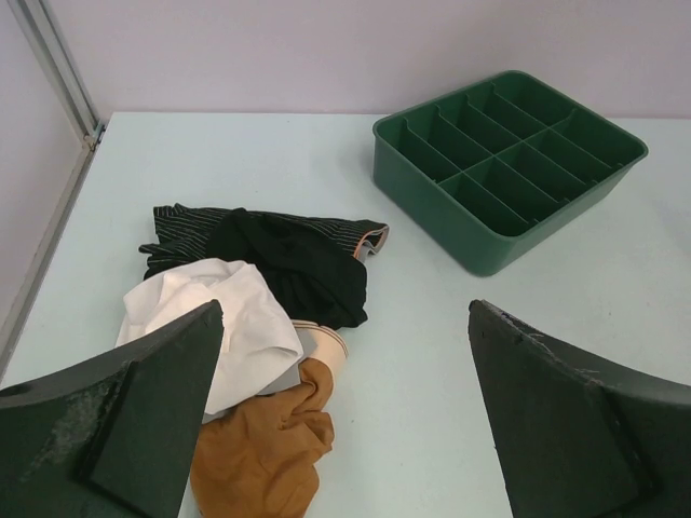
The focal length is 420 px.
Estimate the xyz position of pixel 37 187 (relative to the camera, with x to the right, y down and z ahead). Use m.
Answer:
(-0.384, -0.084, 0.511)

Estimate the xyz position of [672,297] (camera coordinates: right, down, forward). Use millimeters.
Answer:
(384, 50, 493)

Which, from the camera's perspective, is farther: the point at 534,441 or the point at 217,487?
the point at 217,487

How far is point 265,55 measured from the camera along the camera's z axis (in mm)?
594

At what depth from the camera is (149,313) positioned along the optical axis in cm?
36.7

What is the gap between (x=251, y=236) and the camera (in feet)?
1.436

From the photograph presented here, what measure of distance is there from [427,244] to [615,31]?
44.3 cm

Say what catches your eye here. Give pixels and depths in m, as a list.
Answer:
- black garment [302, 259]: 0.416 m
- underwear [255, 335]: 0.347 m
- orange-brown garment [265, 453]: 0.327 m

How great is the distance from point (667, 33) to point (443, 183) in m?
0.457

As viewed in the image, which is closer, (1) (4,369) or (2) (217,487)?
(2) (217,487)

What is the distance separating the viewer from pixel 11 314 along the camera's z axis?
0.443 metres

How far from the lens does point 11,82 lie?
47.3cm

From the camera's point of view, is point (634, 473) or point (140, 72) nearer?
point (634, 473)

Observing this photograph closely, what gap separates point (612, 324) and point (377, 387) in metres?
0.279

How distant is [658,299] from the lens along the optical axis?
48.9 cm

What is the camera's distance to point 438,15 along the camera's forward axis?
1.875ft

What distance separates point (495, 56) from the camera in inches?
24.71

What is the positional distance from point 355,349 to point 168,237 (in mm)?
233
